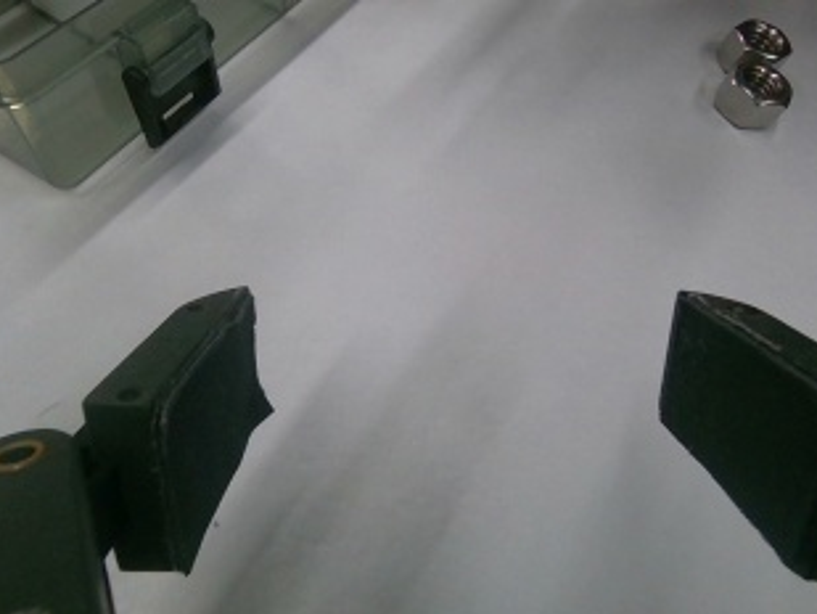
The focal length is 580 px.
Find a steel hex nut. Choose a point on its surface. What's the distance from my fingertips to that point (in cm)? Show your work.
Where the fingertips would meet: pixel (453, 328), depth ≈ 11.2 cm
Steel hex nut: pixel (754, 91), depth ≈ 19.7 cm
Forward = object depth - fingertip depth = 19.7 - 11.2 = 8.5 cm
Right of the fingertips ≈ 11.2 cm
Down from the fingertips ≈ -8.0 cm
Distance = √(forward² + right² + down²) = √(8.5² + 11.2² + (-8.0)²) = 16.2 cm
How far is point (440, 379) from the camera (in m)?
0.14
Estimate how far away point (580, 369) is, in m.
0.15
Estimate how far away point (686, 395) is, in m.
0.09
